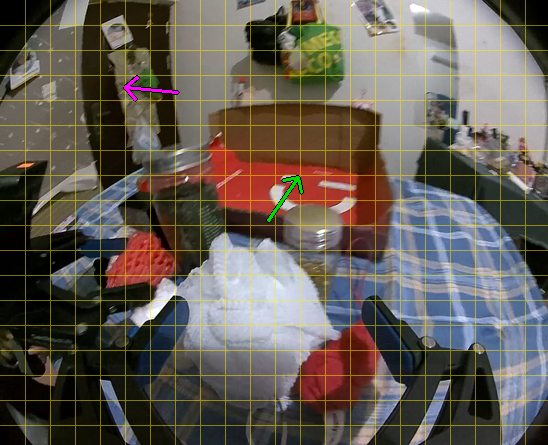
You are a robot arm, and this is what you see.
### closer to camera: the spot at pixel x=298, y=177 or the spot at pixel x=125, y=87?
The spot at pixel x=298, y=177.

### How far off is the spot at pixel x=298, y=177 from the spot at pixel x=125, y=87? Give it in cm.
137.7 centimeters.

